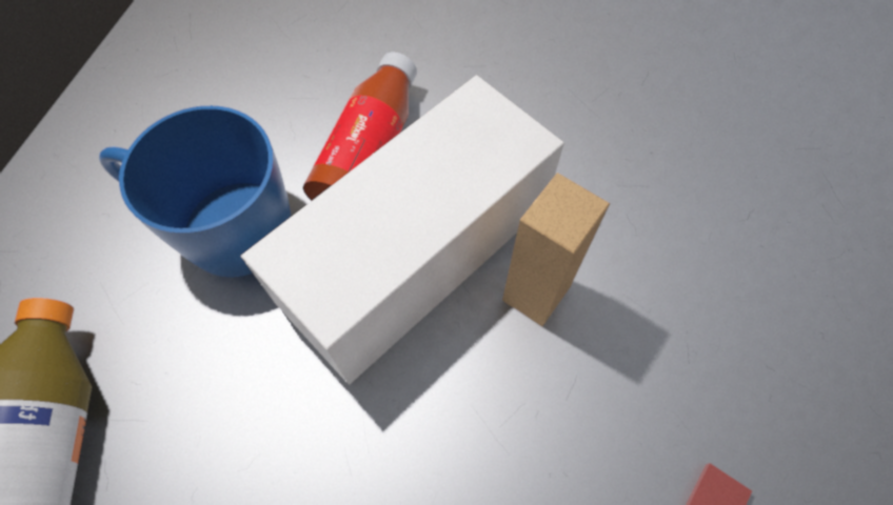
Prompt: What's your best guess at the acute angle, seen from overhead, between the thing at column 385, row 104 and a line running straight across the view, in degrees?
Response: ~71 degrees.

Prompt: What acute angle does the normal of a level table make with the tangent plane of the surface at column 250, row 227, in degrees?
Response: ~3 degrees.

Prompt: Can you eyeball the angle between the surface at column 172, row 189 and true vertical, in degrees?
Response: ~6 degrees.

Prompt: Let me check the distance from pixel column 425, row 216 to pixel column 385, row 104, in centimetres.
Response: ~12.7 centimeters.

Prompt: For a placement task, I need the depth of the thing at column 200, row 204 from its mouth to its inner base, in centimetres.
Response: ~7.9 centimeters.

